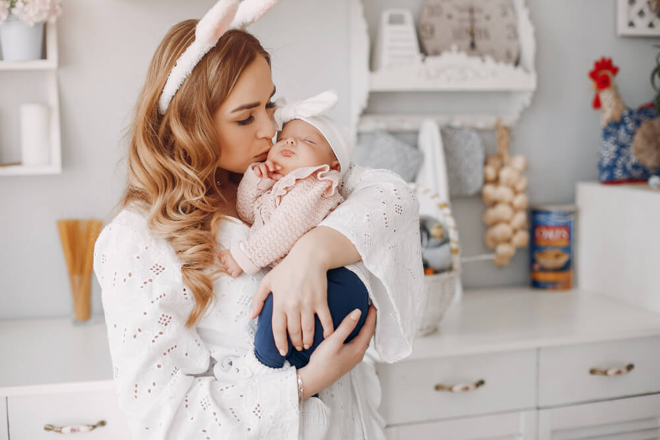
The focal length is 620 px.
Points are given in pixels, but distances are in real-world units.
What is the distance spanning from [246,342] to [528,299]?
1.34 m

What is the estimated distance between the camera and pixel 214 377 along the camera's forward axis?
3.31 feet

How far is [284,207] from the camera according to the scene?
1.01 m

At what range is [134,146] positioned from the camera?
108 cm

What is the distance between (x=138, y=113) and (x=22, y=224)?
96 centimetres

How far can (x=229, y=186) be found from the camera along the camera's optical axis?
1.23m

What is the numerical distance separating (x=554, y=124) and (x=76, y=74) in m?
1.61

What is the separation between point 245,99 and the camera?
1.05m

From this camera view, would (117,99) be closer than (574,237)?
Yes

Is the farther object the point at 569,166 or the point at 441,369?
the point at 569,166

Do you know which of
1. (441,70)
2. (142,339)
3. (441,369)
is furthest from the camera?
(441,70)

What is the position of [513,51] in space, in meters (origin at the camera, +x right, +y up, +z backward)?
(0.62, 0.56, -2.08)

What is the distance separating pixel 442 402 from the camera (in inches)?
65.2

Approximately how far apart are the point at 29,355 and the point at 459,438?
1.15 meters

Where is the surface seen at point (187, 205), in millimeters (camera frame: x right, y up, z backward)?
(-244, 25, -1061)

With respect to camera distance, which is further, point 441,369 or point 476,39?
point 476,39

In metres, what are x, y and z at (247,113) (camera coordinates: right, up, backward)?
(-0.14, 0.18, -1.07)

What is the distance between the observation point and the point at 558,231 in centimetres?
219

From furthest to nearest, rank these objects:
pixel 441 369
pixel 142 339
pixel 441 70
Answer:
pixel 441 70
pixel 441 369
pixel 142 339

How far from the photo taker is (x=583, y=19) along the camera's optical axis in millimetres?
2211

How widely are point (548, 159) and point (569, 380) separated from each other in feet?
2.76

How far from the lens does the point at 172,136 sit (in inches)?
42.2

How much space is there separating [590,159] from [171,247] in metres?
1.79
